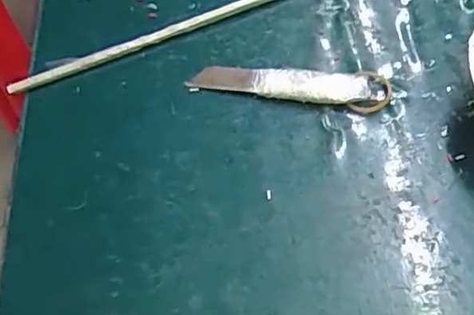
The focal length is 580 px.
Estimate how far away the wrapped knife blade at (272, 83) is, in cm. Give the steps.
Edge pixels: (188, 80), (383, 97)
Physical size ~ 11.5 cm
Size in the image = sqrt((383 - 188)**2 + (97 - 80)**2) = 196 px
Distance from the camera = focal length * physical size / size in the image = 580 * 11.5 / 196 = 34.0 cm
